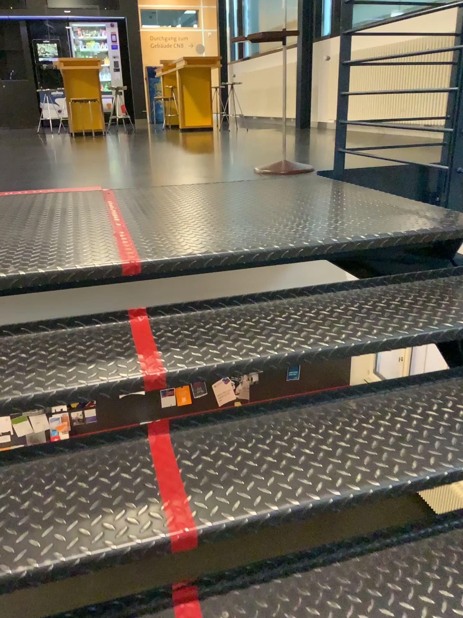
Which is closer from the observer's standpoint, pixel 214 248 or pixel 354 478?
pixel 354 478

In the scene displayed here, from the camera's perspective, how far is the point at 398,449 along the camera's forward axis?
1133 millimetres

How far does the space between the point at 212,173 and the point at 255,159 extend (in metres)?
0.49

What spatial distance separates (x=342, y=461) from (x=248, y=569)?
29 cm

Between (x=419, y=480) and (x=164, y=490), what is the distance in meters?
0.53

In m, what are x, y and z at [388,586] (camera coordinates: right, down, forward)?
(0.31, 0.56, 1.01)

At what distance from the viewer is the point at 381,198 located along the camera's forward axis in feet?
6.57

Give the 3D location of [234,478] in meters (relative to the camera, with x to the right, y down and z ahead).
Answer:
(0.01, 0.36, 1.06)

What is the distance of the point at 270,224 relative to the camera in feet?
5.53

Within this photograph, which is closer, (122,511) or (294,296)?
(122,511)

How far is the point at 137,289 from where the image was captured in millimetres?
2408

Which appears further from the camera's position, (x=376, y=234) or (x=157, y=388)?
(x=376, y=234)

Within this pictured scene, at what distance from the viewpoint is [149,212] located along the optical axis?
191 cm

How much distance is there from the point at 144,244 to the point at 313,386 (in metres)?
0.64

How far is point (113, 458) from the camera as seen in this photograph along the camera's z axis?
112cm

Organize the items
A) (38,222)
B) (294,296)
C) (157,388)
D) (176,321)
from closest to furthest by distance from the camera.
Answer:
(157,388)
(176,321)
(294,296)
(38,222)

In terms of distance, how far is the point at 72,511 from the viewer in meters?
0.98

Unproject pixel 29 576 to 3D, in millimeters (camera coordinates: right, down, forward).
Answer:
(-344, 468, 875)

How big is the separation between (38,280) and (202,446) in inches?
23.0

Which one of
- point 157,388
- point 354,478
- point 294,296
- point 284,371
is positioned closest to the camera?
point 354,478

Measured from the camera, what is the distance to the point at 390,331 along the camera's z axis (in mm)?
1314

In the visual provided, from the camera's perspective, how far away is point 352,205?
1.91 meters

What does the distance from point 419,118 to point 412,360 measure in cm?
141
